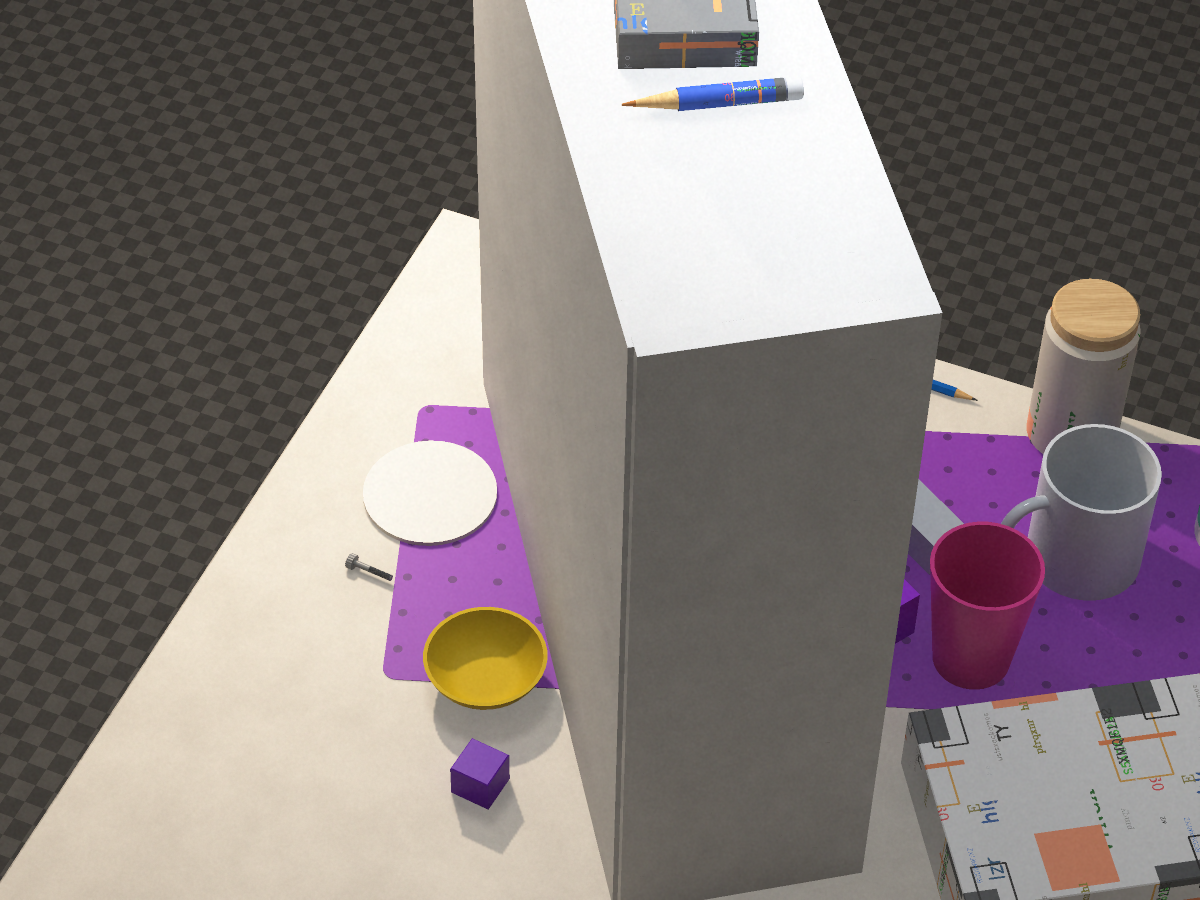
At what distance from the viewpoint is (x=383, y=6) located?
3595 millimetres

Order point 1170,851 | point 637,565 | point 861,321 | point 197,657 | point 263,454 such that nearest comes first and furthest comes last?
1. point 861,321
2. point 637,565
3. point 1170,851
4. point 197,657
5. point 263,454

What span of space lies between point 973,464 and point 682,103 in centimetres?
65.5

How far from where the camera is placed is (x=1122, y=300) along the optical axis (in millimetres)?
2191

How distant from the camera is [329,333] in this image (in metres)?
3.228

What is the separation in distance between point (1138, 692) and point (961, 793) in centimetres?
15.8

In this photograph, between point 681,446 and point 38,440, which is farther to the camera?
point 38,440

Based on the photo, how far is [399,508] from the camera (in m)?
2.231

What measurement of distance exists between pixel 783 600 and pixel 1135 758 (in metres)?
0.375

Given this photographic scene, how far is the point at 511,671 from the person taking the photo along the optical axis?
2.129m

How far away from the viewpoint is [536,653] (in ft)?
6.959

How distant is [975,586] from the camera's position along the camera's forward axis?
213.2 cm

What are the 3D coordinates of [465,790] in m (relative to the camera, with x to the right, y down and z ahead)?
(-0.095, 0.239, 2.051)

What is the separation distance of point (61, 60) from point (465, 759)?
172.1 centimetres

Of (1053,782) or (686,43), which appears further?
(1053,782)

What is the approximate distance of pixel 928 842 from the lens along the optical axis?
2026mm

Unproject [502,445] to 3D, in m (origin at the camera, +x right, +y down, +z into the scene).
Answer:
(-0.075, -0.003, 2.254)
